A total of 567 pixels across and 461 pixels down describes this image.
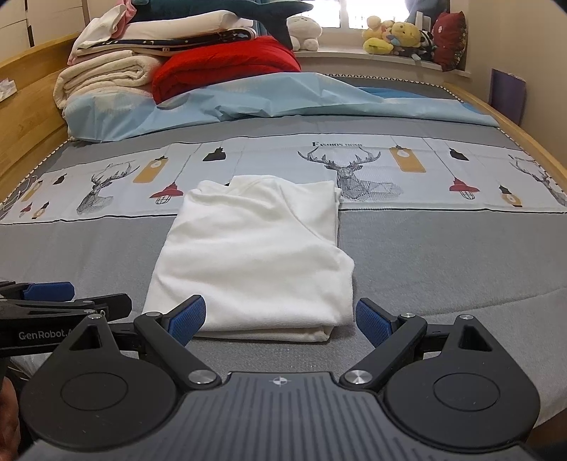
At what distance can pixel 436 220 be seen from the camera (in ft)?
1.284

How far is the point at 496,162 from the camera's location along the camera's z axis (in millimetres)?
530

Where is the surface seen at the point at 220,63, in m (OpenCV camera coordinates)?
(-0.209, -0.601, 0.760)

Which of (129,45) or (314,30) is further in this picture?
(314,30)

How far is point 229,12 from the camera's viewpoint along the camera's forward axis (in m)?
0.752

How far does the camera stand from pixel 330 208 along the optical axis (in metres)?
0.372

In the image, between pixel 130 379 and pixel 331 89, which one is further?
pixel 331 89

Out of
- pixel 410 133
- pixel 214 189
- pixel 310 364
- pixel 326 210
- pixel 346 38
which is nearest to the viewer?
pixel 310 364

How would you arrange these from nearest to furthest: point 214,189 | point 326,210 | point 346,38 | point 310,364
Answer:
1. point 310,364
2. point 326,210
3. point 214,189
4. point 346,38

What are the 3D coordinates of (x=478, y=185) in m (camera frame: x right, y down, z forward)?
(0.437, -0.116, 0.459)

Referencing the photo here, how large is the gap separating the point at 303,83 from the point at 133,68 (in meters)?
0.712

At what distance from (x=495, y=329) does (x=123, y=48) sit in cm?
140.8

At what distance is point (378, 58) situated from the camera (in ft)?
3.617

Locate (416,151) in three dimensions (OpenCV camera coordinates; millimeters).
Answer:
(334, -212, 571)

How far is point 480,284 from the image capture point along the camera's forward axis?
290 millimetres

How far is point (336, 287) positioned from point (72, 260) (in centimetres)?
47.5

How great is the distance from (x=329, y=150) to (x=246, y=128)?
0.285 meters

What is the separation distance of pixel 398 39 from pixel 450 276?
4.706 ft

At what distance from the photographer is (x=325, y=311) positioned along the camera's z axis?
260mm

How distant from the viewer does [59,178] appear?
699mm

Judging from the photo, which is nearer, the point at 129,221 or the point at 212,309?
the point at 212,309

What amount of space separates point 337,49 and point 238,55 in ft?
2.544

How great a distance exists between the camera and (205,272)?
0.305 meters
